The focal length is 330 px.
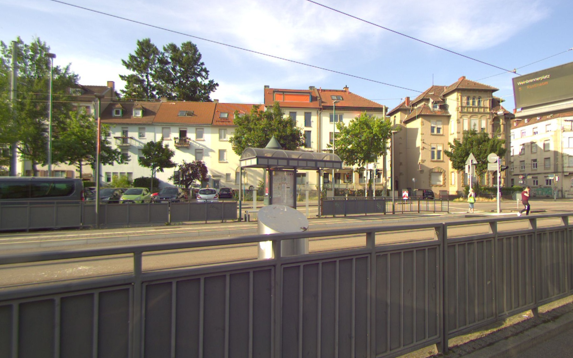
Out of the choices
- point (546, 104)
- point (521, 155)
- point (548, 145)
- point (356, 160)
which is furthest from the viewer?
point (521, 155)

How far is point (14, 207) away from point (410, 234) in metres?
12.6

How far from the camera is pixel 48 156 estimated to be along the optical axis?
1913 cm

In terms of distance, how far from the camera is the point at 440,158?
49849mm

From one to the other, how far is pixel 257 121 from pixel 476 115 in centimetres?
3338

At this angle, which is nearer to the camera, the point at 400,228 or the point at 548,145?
the point at 400,228

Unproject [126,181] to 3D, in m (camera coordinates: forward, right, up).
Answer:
(43.83, -21.21, -0.30)

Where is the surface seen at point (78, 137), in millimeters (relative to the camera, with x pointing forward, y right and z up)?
(23104, -14456, 2780)

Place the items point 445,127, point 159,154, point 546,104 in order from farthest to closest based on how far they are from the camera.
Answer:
point 445,127, point 159,154, point 546,104

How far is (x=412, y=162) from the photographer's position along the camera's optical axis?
5179 centimetres

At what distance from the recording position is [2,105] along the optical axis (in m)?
20.6

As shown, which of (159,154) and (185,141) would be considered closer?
(159,154)

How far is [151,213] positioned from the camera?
12.5 metres

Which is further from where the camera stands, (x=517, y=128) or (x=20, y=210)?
(x=517, y=128)

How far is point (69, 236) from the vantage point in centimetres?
890

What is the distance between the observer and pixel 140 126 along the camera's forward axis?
152 ft

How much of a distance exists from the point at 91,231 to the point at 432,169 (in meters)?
49.2

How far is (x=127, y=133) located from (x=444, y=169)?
46.9 m

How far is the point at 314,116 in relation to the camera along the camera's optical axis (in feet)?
158

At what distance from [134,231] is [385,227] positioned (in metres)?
8.42

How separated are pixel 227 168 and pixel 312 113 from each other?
574 inches

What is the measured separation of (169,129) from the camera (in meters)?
46.5

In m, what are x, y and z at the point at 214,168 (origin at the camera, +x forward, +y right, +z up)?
(46.94, -10.24, 1.43)
